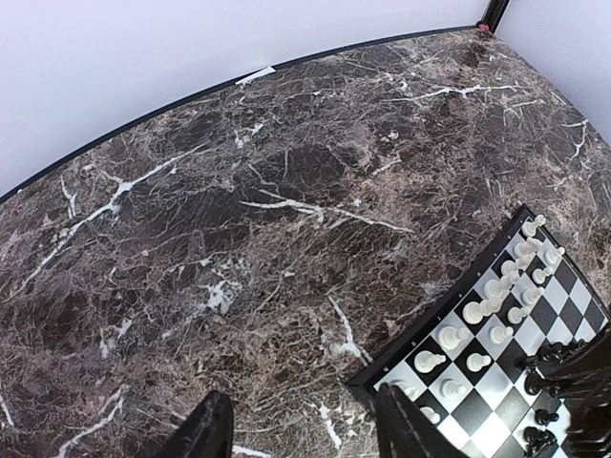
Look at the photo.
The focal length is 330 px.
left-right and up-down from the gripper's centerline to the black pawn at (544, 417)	right by 0.220 m / down by 0.149 m
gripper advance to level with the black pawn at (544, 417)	0.055 m
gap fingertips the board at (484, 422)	0.224 m
